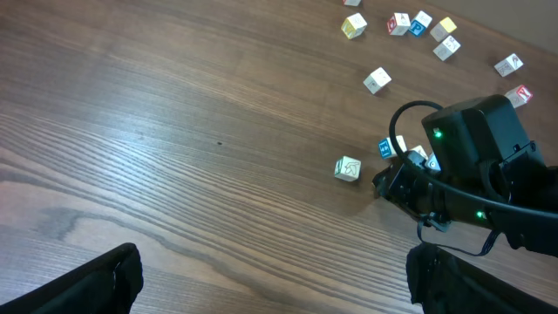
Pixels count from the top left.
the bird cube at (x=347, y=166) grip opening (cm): 4
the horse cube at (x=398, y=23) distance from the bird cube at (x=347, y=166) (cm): 32
